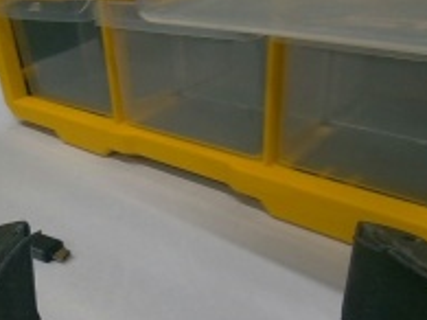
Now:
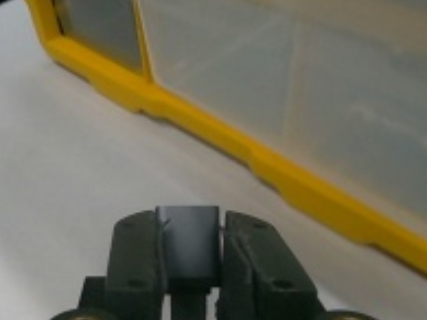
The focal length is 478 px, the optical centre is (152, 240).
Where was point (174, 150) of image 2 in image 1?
[146, 182]
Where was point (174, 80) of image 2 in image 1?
[145, 110]
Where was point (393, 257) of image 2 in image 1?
hidden
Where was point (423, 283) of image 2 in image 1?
out of view
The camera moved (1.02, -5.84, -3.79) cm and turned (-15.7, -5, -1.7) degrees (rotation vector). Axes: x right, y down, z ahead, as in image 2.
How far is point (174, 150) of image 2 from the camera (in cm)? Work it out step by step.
Same point in image 1: (146, 182)
Lens distortion: small
Corrected for the turn = (146, 182) rotated by (15.7, 5, 1.7) degrees = (193, 41)
Parallax in y = 41 − 150 = -109 px
Pixels from centre = 41 − 240 = -199 px
Depth = (focal length × move down − pixels from centre × move ahead) / parallax = (478 × (-5.84) − (-199) × (-3.79)) / (-109) = (-2791.52 − 754.21) / (-109) = -3545.73 / (-109) = 32.5 cm
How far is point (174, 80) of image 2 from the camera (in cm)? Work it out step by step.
Same point in image 1: (145, 110)
Lens distortion: small
Corrected for the turn = (145, 110) rotated by (15.7, 5, 1.7) degrees = (195, -47)
Parallax in y = -47 − 80 = -127 px
Pixels from centre = -47 − 240 = -287 px
Depth = (focal length × move down − pixels from centre × move ahead) / parallax = (478 × (-5.84) − (-287) × (-3.79)) / (-127) = (-2791.52 − 1087.73) / (-127) = -3879.25 / (-127) = 30.5 cm
